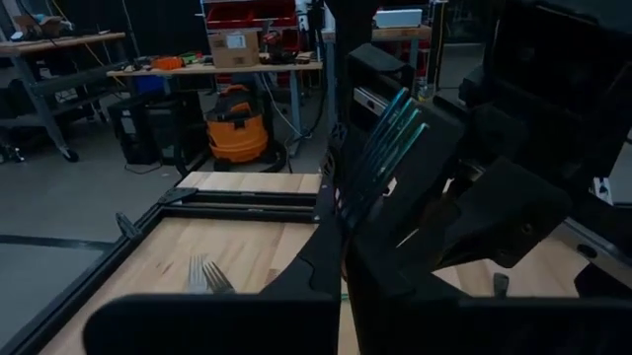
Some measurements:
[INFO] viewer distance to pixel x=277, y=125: 10 feet
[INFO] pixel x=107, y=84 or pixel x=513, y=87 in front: Pixel x=513, y=87
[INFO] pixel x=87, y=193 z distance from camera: 8 feet
